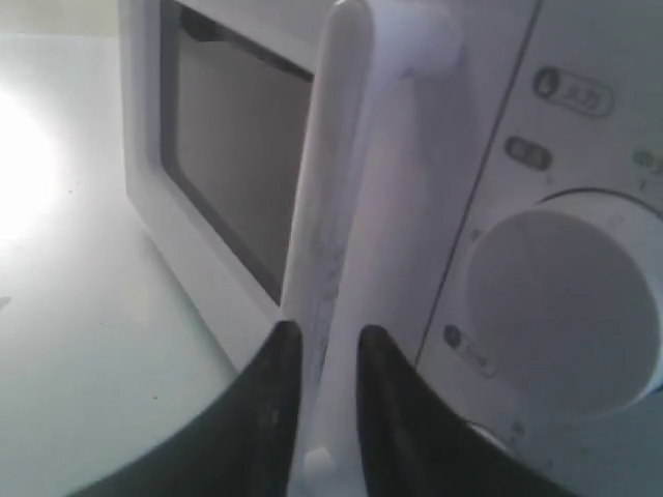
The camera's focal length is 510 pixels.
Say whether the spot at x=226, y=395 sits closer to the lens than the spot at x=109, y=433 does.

yes

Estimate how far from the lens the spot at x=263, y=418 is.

about 7.6 centimeters

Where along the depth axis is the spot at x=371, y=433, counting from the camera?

about 9.3 centimeters

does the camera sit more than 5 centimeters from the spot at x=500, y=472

yes

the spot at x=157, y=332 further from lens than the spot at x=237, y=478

yes

